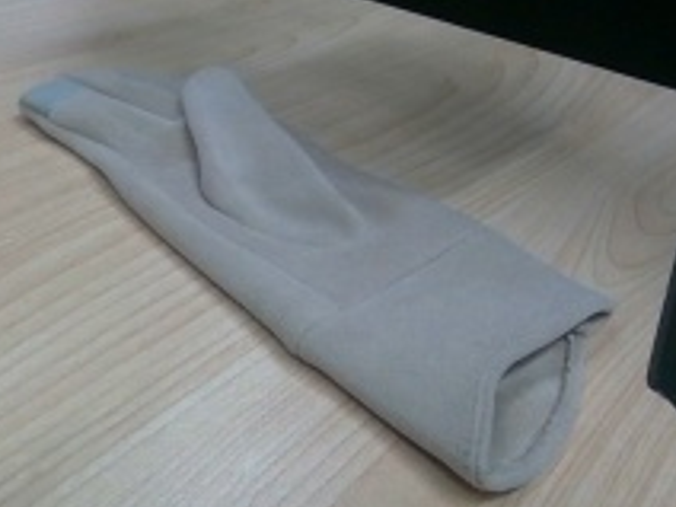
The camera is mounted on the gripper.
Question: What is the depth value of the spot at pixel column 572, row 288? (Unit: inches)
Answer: 9.1 inches

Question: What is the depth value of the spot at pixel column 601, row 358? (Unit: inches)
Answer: 8.1 inches

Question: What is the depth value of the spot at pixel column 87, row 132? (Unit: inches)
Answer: 10.7 inches

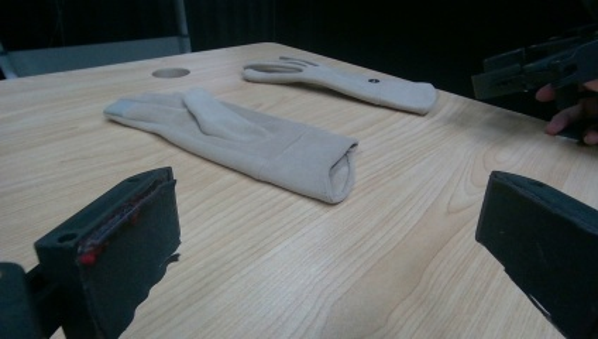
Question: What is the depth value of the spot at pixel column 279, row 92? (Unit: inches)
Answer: 14.8 inches

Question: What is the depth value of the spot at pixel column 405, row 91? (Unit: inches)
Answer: 15.0 inches

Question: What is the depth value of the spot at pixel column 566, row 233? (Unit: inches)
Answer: 2.5 inches

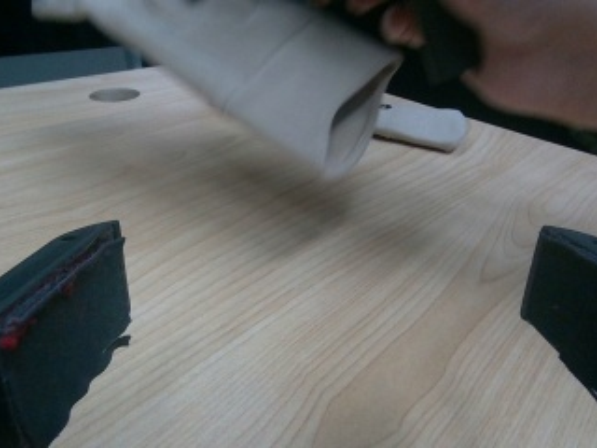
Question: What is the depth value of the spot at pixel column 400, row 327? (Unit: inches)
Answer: 7.0 inches

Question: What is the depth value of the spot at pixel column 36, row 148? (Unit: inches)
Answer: 11.8 inches

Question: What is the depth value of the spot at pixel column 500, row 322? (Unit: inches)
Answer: 7.2 inches

